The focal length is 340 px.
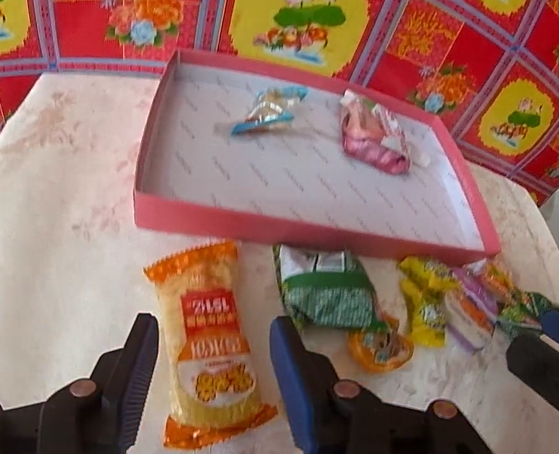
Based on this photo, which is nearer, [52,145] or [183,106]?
[52,145]

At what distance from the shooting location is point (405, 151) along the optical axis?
0.273m

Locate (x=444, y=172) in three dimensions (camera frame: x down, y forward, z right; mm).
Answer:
(-56, 323, 175)

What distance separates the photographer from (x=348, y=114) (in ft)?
0.911

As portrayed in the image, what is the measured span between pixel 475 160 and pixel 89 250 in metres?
0.451

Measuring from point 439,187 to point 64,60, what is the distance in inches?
15.13

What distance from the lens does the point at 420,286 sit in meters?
0.214

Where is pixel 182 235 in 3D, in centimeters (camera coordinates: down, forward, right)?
(0.5, 19.4, -5.7)

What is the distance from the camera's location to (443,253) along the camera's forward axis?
227mm

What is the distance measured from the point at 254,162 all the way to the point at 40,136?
0.164 metres

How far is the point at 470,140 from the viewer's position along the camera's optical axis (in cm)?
36.8

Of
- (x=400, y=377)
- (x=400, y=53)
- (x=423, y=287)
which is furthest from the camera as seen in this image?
(x=400, y=53)

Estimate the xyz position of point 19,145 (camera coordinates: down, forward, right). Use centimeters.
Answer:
(-6.3, 18.7, -18.5)

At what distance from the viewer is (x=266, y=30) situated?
25.8 centimetres

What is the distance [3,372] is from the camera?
0.112 metres

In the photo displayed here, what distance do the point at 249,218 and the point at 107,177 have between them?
0.102 m

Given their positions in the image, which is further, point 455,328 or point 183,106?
point 183,106

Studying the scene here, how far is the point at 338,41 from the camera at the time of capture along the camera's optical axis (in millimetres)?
271

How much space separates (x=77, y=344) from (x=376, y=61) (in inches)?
12.90

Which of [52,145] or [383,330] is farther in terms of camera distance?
[52,145]

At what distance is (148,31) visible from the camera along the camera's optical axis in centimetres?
24.2

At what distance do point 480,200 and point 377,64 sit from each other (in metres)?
0.157

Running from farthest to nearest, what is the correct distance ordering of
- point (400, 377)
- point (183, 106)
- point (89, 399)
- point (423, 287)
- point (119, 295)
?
point (183, 106) > point (423, 287) > point (400, 377) > point (119, 295) > point (89, 399)
